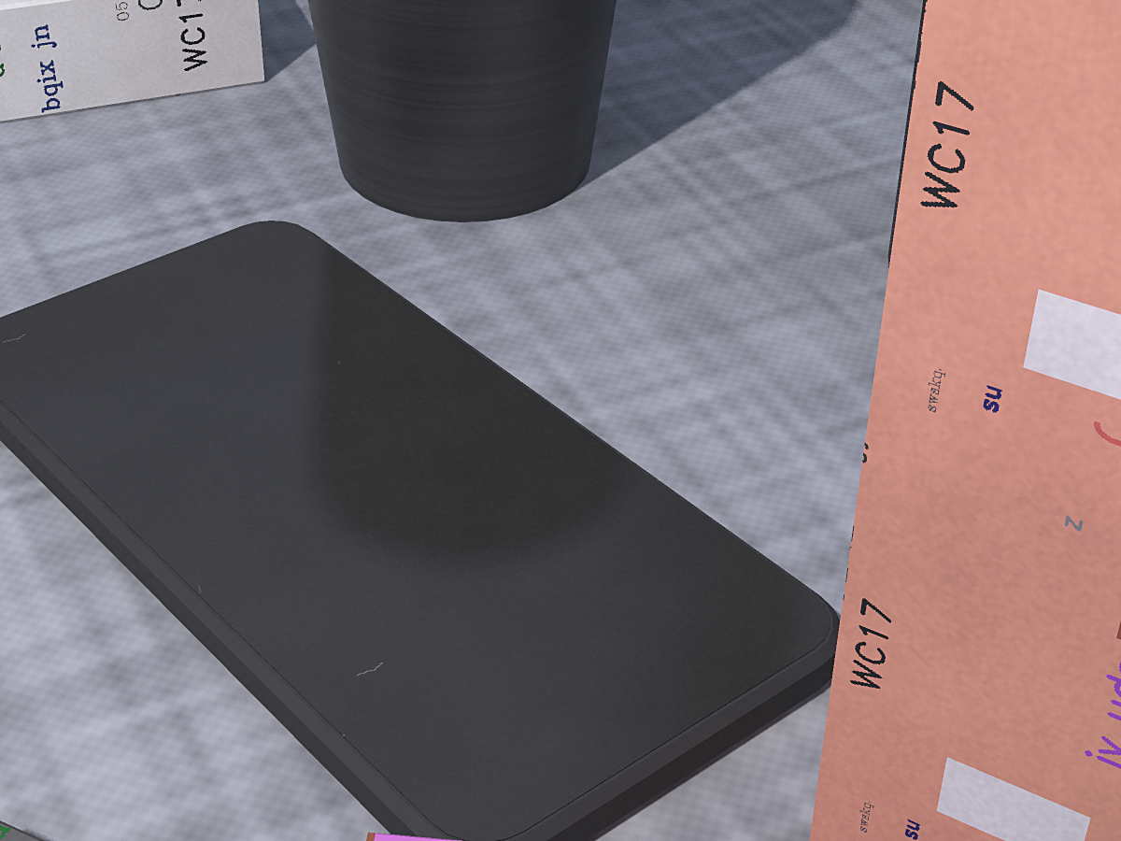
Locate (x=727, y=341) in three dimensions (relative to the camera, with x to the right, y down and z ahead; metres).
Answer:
(0.031, -0.015, 0.357)

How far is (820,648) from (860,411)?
7.1 centimetres

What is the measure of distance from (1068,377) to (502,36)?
8.86 inches

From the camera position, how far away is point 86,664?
286mm

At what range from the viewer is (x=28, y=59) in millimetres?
414

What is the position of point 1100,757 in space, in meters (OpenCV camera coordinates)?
(0.048, 0.030, 0.172)

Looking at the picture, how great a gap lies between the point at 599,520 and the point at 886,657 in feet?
0.409

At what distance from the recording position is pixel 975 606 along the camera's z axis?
171 mm

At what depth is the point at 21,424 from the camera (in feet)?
1.050

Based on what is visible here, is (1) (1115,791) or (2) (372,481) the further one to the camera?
(2) (372,481)

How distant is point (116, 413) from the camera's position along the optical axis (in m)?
0.323

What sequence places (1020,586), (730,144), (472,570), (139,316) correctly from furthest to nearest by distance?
(730,144)
(139,316)
(472,570)
(1020,586)

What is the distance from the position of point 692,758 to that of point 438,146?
0.155 m

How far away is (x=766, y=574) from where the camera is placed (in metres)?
0.293

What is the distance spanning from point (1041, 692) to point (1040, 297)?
40 millimetres

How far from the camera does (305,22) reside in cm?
46.4

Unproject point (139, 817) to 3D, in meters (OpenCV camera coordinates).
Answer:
(-0.057, 0.054, 0.263)

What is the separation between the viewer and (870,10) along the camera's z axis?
475mm

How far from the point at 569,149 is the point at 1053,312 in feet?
0.809

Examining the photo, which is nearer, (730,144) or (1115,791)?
(1115,791)

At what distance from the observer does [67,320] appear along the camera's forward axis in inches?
13.57

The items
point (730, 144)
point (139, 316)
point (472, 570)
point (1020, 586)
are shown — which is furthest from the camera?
point (730, 144)
